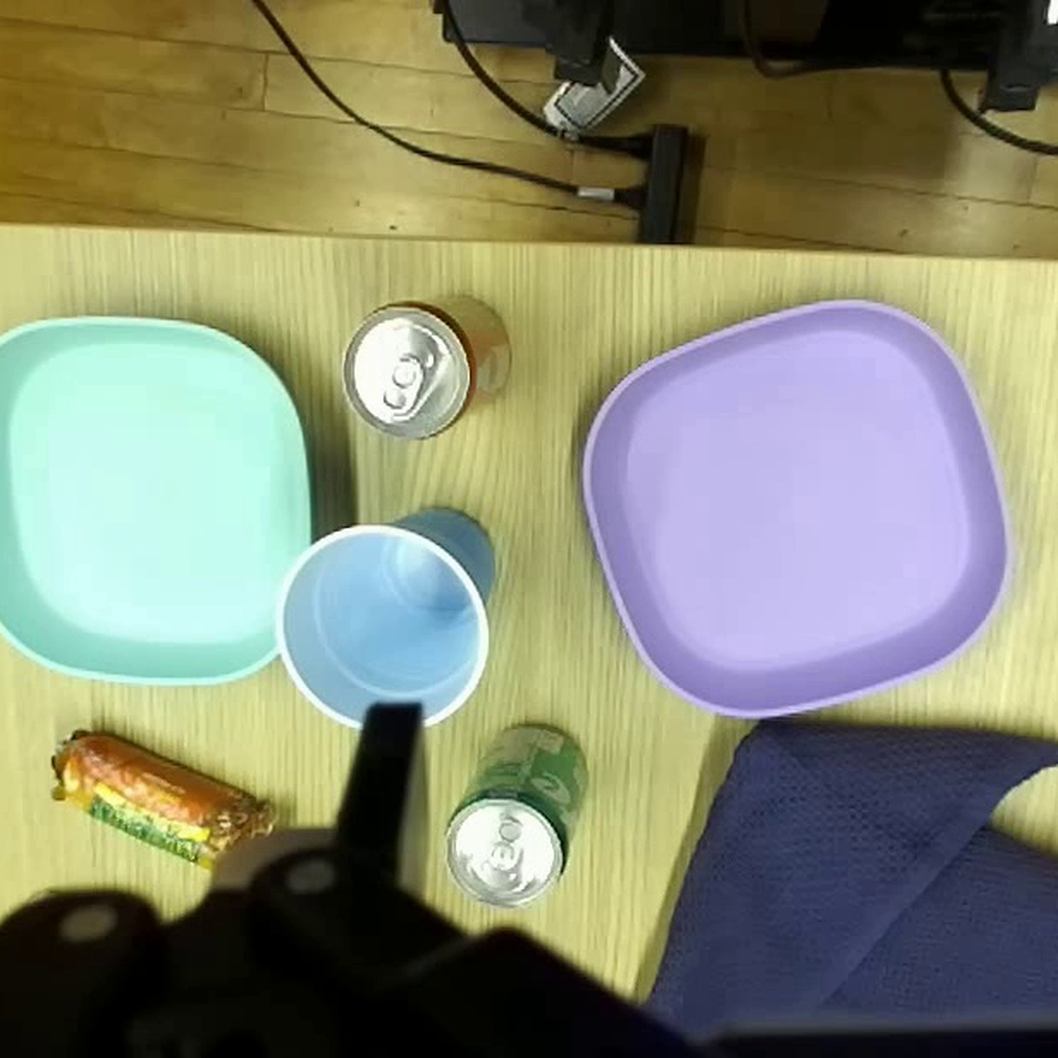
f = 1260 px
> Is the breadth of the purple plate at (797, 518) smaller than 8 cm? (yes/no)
No.
